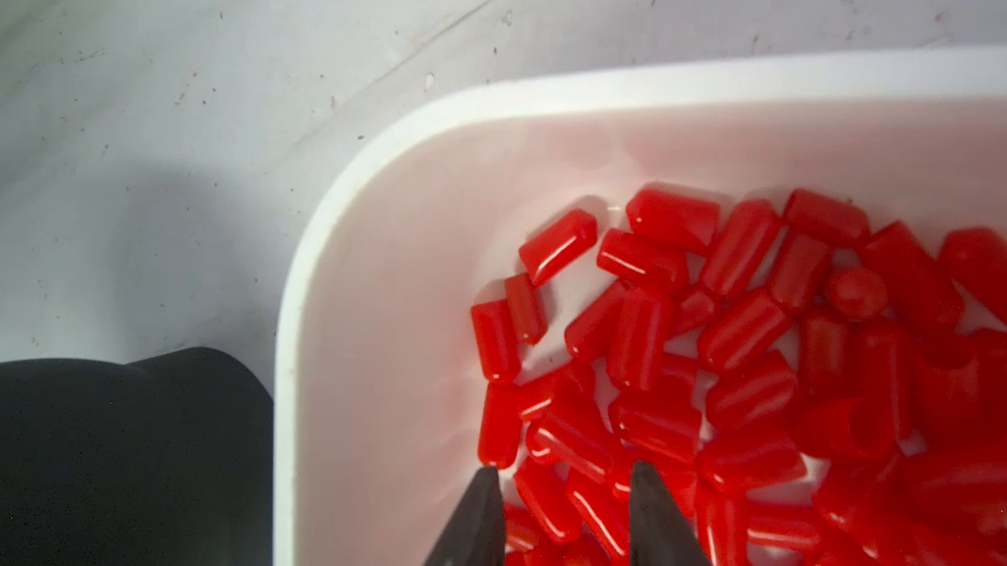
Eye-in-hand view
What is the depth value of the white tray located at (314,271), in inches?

3.4 in

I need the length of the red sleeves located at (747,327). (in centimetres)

2.3 cm

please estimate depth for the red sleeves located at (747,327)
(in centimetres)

11.1 cm

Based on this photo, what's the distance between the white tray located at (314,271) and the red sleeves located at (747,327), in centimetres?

9.7 cm

